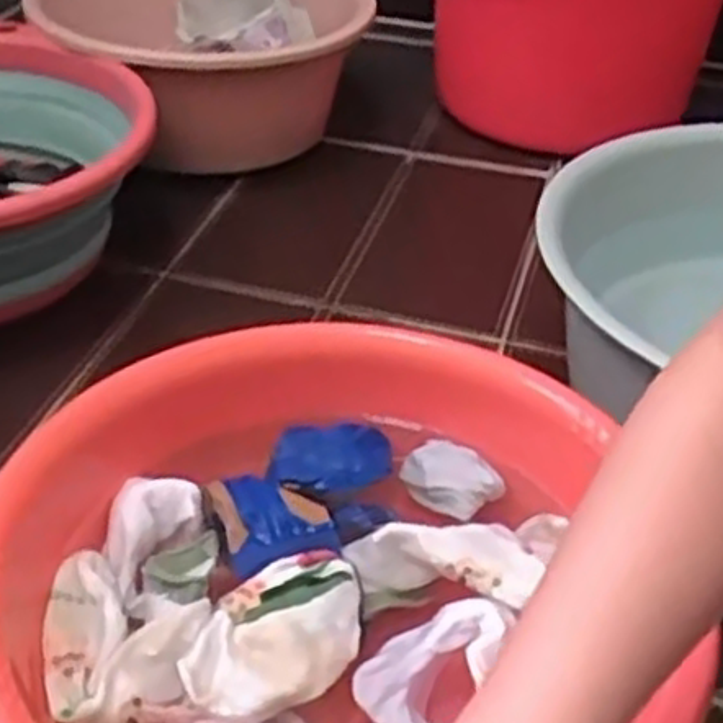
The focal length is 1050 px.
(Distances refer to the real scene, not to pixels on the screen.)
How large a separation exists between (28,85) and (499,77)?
0.449 m

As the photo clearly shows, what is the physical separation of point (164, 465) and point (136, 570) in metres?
0.081

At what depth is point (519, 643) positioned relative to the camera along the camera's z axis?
1.218 ft

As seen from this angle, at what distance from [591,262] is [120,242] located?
0.465 m

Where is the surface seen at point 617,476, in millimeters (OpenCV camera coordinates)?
(96, 43, 398)

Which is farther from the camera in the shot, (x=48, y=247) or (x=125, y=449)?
(x=48, y=247)

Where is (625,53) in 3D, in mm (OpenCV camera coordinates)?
(258, -301, 1039)

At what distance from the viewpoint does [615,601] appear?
0.368 m

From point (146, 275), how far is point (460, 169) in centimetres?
36.0

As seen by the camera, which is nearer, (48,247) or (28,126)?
(48,247)

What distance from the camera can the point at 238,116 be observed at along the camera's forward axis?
3.380ft

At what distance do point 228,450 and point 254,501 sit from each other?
6.1cm

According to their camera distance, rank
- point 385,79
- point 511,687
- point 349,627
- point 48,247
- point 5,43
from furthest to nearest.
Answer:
point 385,79 → point 5,43 → point 48,247 → point 349,627 → point 511,687

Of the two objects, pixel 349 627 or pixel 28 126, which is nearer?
pixel 349 627

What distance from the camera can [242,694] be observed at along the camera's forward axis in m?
0.506

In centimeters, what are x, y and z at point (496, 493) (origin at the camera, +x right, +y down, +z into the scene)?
(7.9, 7.8, 62.1)

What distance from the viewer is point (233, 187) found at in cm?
104.2

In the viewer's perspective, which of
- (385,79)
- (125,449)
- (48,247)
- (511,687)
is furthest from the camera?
(385,79)

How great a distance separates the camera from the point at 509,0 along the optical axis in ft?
3.304

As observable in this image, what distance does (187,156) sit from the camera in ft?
3.350

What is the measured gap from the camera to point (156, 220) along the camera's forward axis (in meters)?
1.043

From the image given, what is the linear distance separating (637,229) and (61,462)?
0.490 m

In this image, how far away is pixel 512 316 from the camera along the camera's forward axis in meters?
0.861
